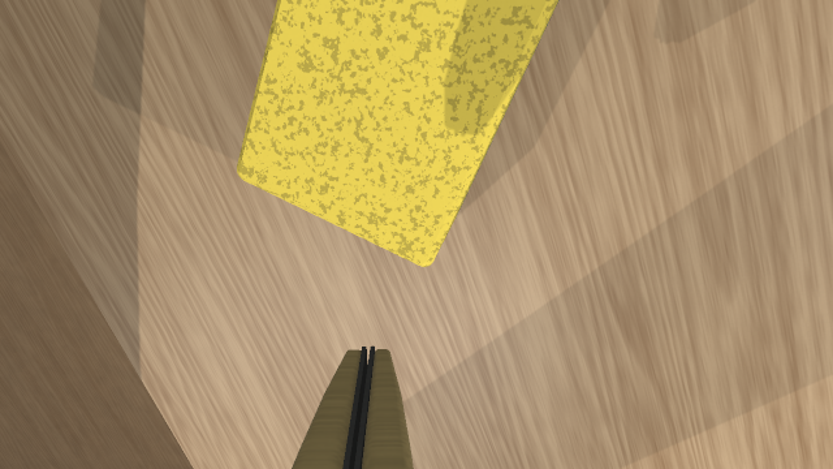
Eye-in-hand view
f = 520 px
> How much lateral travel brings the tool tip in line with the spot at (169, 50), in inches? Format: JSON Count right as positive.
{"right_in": -3.1}
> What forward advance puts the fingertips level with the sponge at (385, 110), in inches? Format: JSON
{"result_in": 2.0}
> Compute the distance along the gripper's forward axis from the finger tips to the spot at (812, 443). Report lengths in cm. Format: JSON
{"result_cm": 5.5}
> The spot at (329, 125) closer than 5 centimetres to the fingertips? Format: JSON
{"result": false}
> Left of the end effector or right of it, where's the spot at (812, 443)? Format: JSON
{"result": "right"}
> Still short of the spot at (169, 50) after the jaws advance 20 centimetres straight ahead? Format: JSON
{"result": false}
